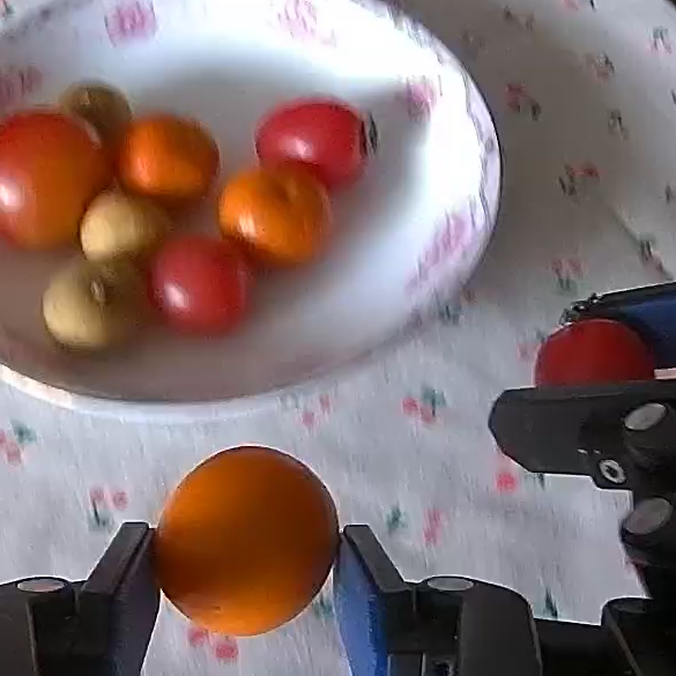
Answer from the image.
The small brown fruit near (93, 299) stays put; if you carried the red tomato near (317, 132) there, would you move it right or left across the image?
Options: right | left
left
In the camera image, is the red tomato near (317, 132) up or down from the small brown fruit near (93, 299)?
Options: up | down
up
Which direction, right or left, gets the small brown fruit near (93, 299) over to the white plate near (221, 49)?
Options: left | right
right
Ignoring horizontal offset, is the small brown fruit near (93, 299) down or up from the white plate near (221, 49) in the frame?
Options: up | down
down
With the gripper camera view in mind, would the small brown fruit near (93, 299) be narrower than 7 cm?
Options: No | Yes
Yes
